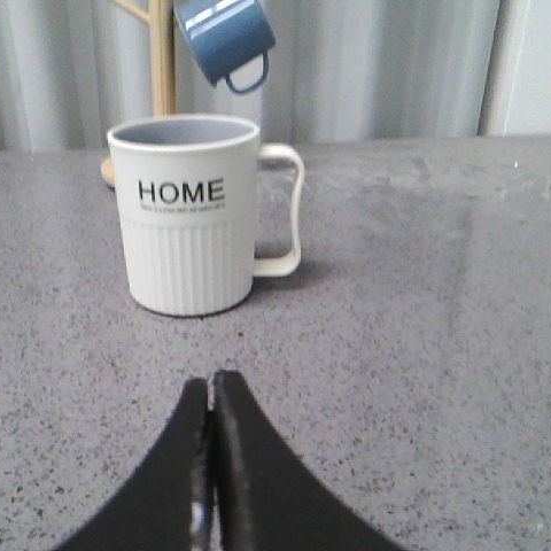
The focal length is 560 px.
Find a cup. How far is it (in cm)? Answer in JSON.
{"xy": [186, 169], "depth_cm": 27.4}
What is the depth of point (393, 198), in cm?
49.3
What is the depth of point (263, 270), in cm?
33.8
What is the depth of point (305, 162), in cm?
61.1
